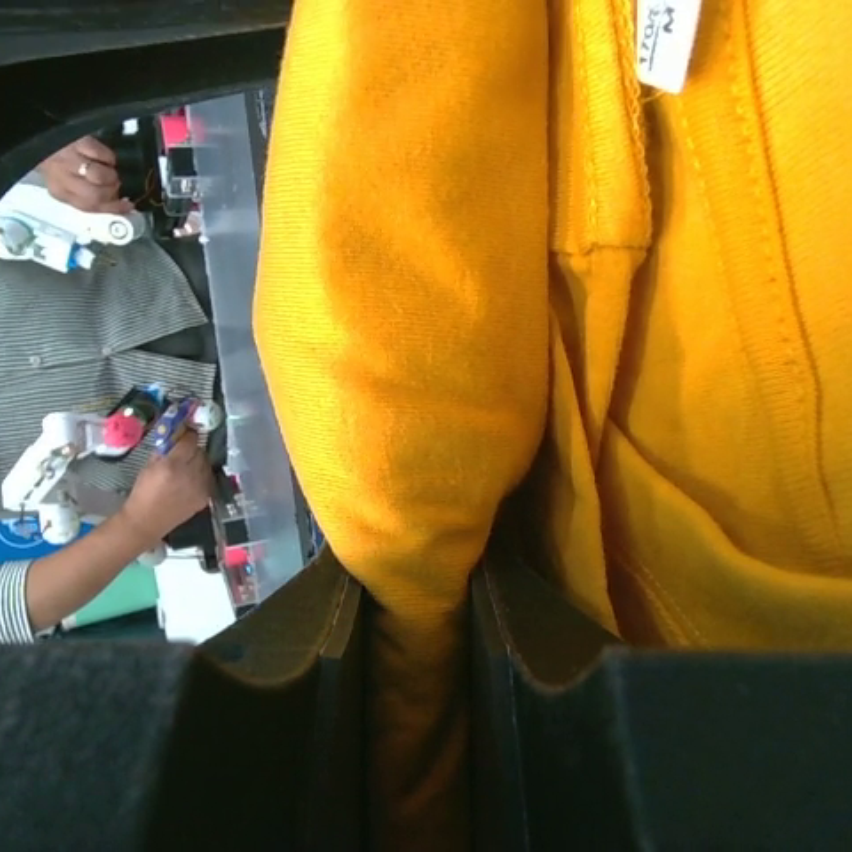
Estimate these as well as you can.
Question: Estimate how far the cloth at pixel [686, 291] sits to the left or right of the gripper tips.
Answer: right 3.5 cm

